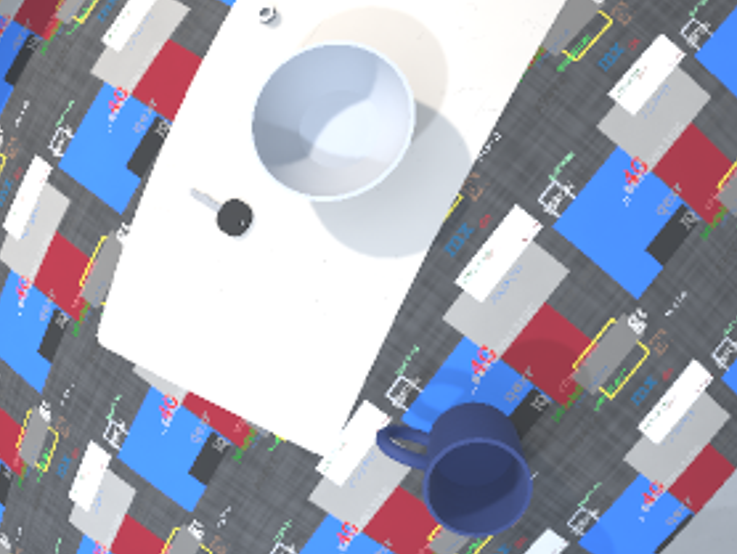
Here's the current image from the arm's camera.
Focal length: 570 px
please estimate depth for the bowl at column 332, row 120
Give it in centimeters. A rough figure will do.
40
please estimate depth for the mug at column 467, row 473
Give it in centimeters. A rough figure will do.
40
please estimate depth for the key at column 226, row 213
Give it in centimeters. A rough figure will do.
41
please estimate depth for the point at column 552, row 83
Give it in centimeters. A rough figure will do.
38
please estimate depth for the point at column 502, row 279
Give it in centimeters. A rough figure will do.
39
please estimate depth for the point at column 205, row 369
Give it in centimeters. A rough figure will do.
43
